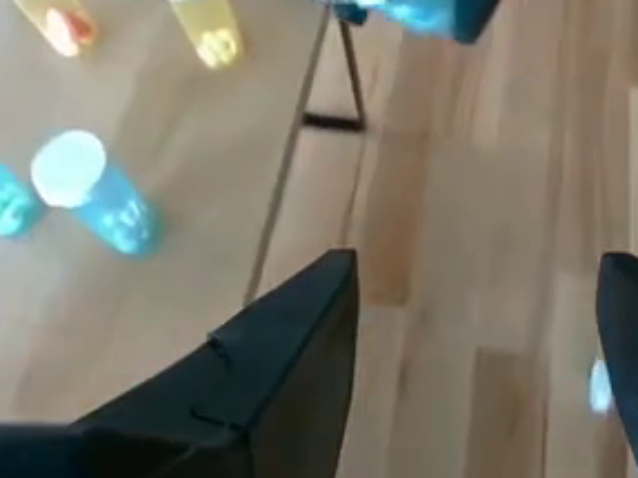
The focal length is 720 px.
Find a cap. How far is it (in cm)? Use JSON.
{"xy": [67, 167], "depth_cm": 25.4}
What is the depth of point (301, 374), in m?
0.071
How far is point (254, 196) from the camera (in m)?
0.312
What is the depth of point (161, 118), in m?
0.332
